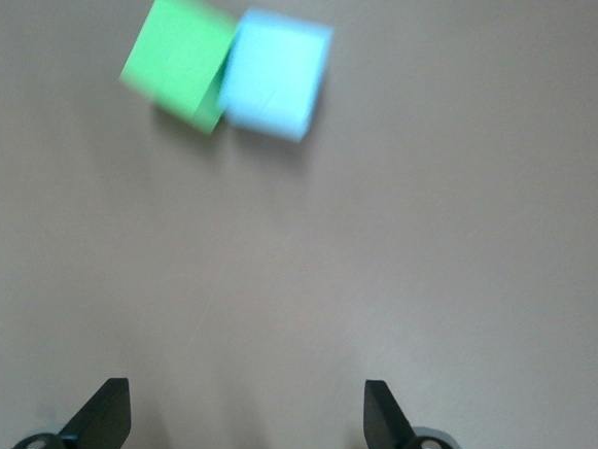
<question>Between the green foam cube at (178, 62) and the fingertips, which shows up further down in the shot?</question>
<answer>The fingertips.</answer>
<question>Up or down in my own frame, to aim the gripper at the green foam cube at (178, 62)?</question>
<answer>Up.</answer>
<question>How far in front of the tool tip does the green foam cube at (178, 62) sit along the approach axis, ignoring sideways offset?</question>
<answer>About 0.126 m.</answer>
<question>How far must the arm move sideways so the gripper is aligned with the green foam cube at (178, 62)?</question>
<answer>Left by 0.054 m.</answer>
